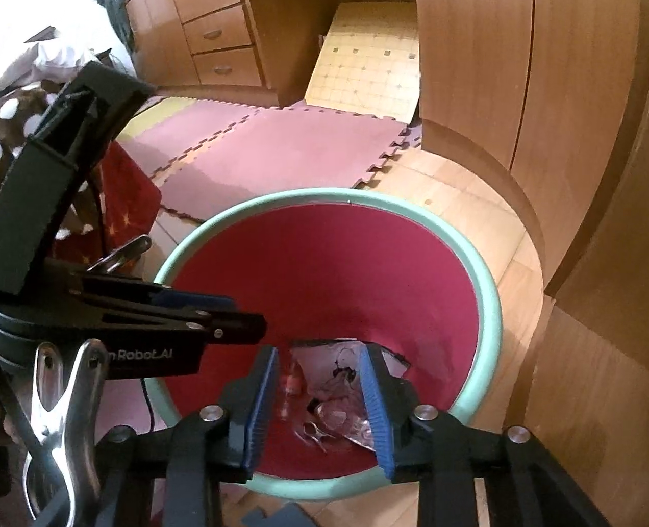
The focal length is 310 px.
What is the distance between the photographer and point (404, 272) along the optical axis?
12.05 inches

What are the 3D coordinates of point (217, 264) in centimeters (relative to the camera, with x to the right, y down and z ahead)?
(-9.9, 0.1, 27.8)

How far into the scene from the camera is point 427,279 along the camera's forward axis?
27.6 cm

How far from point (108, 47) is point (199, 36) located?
1095mm

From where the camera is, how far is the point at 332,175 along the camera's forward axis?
711 millimetres

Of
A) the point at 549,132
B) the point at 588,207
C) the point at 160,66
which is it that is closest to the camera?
the point at 588,207

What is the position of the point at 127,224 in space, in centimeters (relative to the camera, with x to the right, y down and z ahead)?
(-29.9, -6.1, 41.0)

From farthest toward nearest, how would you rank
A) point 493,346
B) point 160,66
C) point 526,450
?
point 160,66 > point 493,346 > point 526,450

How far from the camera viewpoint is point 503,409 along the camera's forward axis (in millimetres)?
347

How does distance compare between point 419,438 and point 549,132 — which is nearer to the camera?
point 419,438

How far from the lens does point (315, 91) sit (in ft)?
3.376

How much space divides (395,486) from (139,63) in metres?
2.521

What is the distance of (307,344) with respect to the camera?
40.5cm

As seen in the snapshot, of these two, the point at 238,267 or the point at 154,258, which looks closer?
the point at 238,267

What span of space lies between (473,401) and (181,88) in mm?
1934

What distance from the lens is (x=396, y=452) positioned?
0.071 m

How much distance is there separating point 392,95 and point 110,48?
1973 millimetres

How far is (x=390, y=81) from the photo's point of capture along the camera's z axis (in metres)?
0.854

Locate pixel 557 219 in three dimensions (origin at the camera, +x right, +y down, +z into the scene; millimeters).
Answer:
(303, -59, 325)

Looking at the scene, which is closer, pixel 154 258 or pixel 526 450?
pixel 526 450

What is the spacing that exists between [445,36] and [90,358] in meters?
0.702

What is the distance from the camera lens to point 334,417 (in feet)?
1.182

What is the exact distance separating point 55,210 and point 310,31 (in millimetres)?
1251
